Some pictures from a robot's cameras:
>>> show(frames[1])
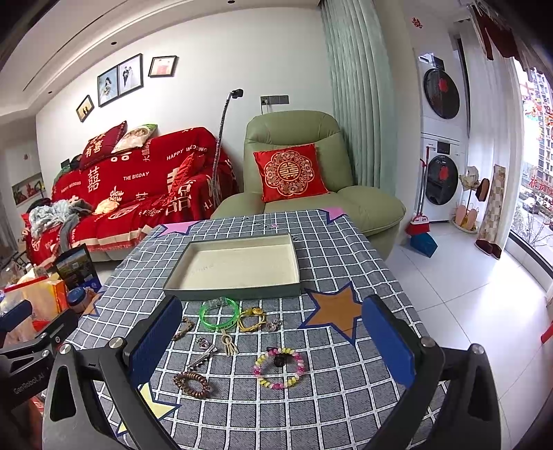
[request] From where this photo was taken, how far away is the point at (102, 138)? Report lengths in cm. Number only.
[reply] 152
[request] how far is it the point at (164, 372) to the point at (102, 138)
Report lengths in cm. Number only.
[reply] 238
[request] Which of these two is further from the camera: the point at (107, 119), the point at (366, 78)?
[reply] point at (107, 119)
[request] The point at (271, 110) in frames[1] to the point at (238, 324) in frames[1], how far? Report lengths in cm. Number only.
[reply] 189
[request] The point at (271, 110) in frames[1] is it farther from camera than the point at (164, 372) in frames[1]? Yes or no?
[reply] yes
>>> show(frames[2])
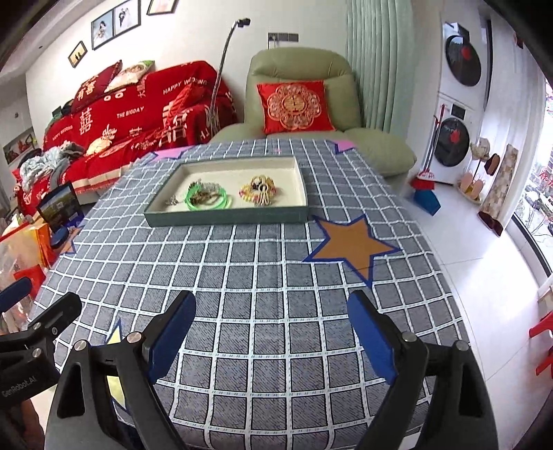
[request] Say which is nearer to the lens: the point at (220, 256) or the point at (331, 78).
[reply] point at (220, 256)
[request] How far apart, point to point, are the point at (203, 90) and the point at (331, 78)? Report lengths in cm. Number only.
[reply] 90
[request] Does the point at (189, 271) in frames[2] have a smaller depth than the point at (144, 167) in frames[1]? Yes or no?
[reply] yes
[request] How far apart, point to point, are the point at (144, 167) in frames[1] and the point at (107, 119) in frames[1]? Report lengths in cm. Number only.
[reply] 98
